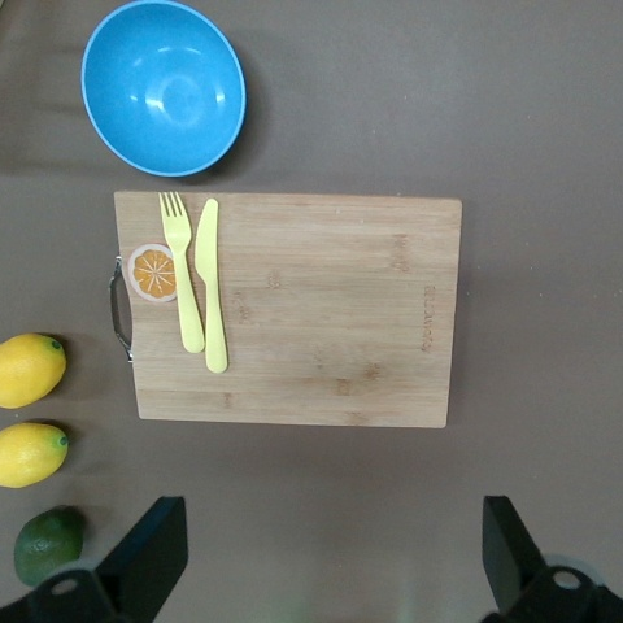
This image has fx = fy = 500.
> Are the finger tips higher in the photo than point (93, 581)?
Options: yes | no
yes
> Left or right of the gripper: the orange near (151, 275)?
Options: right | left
left
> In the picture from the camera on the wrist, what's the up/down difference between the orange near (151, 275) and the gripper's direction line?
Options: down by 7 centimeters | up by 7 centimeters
up by 7 centimeters
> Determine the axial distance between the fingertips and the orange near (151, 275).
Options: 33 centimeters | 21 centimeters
33 centimeters
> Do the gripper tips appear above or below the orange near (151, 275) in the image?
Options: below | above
below
